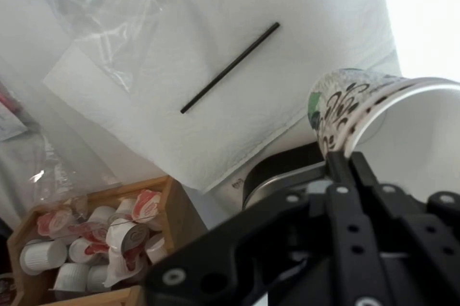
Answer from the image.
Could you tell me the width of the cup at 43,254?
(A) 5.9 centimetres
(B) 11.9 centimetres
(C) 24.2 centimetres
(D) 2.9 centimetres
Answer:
D
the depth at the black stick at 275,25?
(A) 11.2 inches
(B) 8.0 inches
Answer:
A
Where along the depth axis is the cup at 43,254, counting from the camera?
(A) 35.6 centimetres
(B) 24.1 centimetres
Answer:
A
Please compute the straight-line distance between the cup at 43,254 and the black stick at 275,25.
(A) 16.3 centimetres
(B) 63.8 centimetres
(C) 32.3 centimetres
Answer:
C
